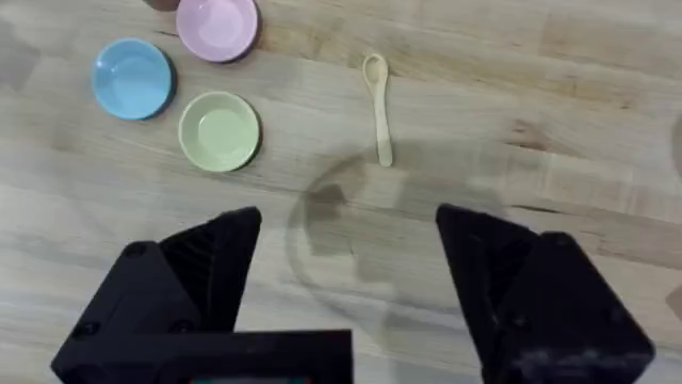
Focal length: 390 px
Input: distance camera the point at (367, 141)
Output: Around 39.0 cm.
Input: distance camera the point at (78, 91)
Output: Around 39.4 cm.
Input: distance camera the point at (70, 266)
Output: Around 40.4 cm.
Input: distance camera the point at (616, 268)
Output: Around 39.0 cm.
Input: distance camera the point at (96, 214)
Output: Around 40.1 cm.
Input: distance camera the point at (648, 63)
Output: Around 37.9 cm.
